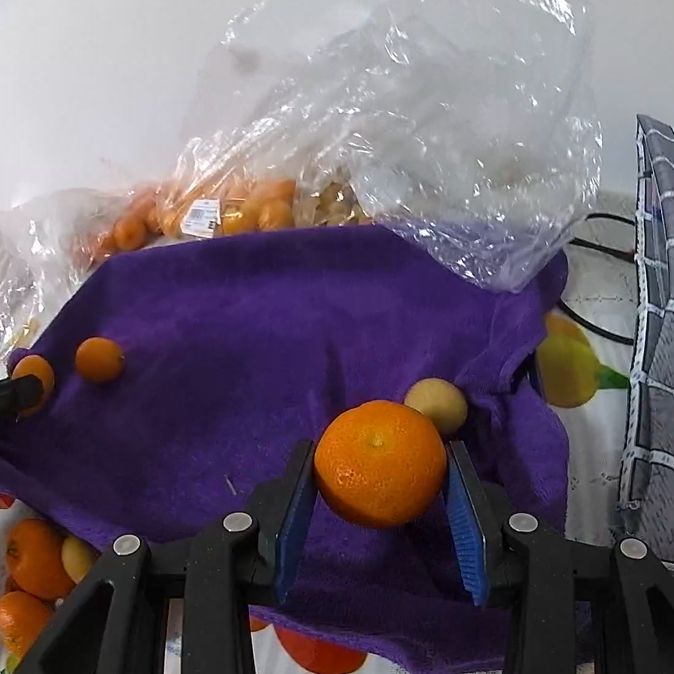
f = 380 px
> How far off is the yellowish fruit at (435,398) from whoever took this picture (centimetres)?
~14.7 cm
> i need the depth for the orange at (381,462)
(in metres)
~0.103 m
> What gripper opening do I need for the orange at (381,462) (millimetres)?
~38 mm
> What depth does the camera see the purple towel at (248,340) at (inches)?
~8.5 in
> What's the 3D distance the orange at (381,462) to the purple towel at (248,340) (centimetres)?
~14.2 cm
